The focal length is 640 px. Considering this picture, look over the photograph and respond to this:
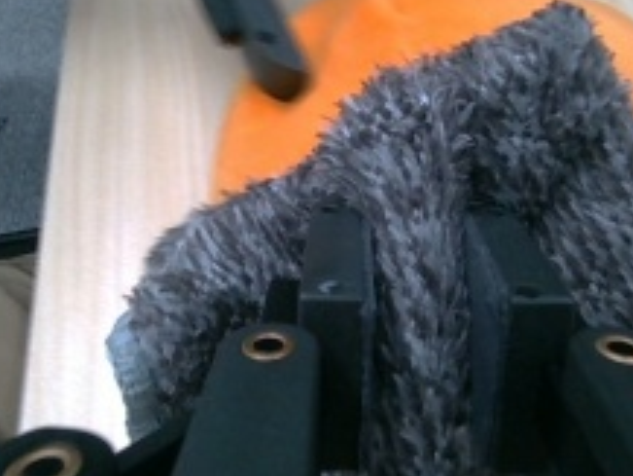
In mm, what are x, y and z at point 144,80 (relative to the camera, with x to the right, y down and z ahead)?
(-75, -69, 277)

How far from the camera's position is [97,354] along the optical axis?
20.0cm

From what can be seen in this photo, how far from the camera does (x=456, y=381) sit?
0.079 m

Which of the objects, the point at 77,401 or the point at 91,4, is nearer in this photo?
the point at 77,401

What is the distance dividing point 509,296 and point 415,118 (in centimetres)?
2.9

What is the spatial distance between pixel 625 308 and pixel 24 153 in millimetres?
1283

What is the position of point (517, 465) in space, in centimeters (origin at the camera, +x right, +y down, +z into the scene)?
(2.4, 2.6, 7.5)

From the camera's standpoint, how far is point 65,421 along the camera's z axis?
0.618ft

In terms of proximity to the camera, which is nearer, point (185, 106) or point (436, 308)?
point (436, 308)

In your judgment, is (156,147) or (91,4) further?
(91,4)

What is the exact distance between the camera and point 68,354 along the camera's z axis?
0.201m

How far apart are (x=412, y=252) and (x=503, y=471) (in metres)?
0.028

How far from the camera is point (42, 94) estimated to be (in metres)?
1.306

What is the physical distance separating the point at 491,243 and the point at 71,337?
163 mm

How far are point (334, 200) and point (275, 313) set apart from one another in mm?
19

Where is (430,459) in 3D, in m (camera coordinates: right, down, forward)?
(0.014, 0.026, 0.077)

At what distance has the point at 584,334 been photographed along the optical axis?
0.069 meters

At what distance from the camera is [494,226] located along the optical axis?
8.2cm

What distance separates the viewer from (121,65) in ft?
0.932

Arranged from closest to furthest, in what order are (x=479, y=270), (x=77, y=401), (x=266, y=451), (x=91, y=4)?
(x=266, y=451) < (x=479, y=270) < (x=77, y=401) < (x=91, y=4)

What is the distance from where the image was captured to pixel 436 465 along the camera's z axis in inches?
3.03

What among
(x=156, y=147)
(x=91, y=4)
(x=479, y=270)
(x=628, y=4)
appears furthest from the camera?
(x=91, y=4)

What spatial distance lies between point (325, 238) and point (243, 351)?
2.3 cm
